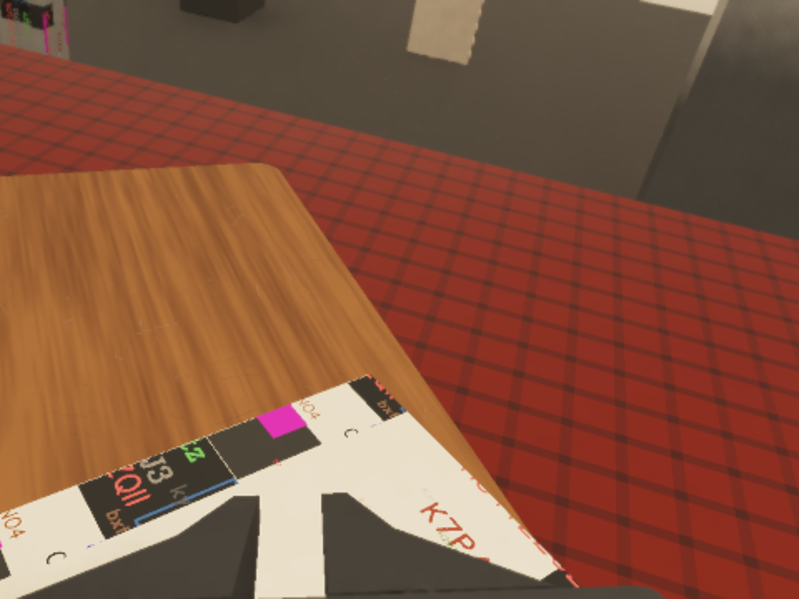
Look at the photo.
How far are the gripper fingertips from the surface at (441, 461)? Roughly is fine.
146 mm

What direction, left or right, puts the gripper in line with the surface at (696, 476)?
right

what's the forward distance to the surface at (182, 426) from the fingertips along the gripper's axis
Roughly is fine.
145 mm

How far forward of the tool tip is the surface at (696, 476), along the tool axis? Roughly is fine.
151 mm

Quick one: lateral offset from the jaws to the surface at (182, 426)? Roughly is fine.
left 46 mm

